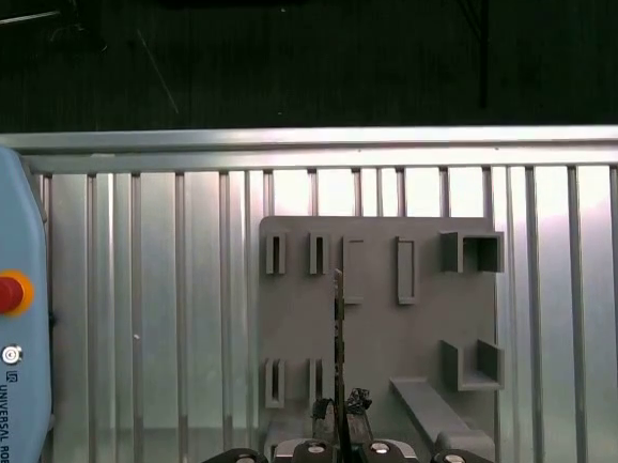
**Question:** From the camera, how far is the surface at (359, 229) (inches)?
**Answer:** ~14.6 in

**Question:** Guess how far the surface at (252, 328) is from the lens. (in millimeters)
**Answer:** ~372 mm

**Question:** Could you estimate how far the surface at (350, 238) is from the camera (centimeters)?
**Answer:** ~36.0 cm

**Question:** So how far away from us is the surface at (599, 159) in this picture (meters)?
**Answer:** ~0.383 m

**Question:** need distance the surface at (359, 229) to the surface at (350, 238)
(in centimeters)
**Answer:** ~1.7 cm

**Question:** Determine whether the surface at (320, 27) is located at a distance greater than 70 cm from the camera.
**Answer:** Yes

